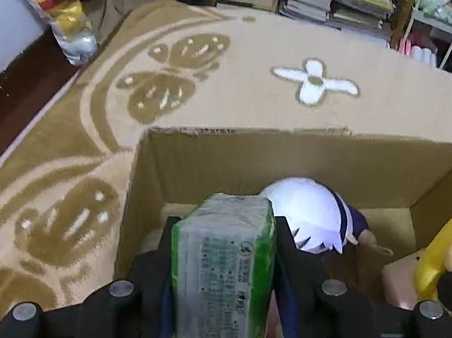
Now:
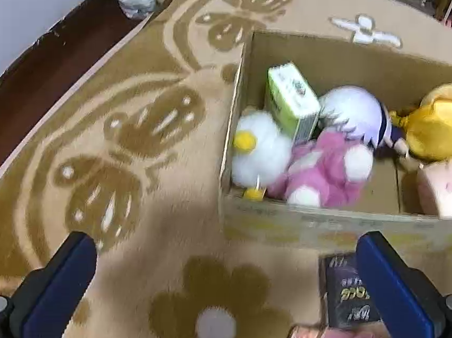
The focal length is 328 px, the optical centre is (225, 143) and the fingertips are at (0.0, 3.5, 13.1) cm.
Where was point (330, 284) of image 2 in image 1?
out of view
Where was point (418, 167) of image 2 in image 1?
[383, 267]
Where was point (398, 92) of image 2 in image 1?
[356, 178]
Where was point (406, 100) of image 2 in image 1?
[368, 187]
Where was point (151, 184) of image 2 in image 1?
[66, 300]
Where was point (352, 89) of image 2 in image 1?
[295, 182]
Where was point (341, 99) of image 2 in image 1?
[283, 199]
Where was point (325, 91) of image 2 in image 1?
[260, 189]
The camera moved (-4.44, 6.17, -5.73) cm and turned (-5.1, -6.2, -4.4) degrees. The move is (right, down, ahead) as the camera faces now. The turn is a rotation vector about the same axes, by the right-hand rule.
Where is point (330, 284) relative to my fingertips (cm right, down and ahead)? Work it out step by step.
Same point in image 1: out of view, so can't triangulate
Depth ≈ 23.8 cm
Right of the camera ≈ 8.4 cm
Down from the camera ≈ 11.4 cm
Offset = (right, down, depth) − fingertips = (8.4, 11.4, 23.8) − (0.0, 3.5, 13.1) = (8.4, 7.9, 10.7) cm
Between the fingers? no
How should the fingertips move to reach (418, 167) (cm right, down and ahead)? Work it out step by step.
Same point in image 1: (383, 267)
Lens distortion: too large to triangulate
Depth ≈ 27.4 cm
Right of the camera ≈ 18.4 cm
Down from the camera ≈ 2.3 cm
Offset = (right, down, depth) − fingertips = (18.4, 2.3, 27.4) − (0.0, 3.5, 13.1) = (18.4, -1.2, 14.3) cm
Between the fingers? no
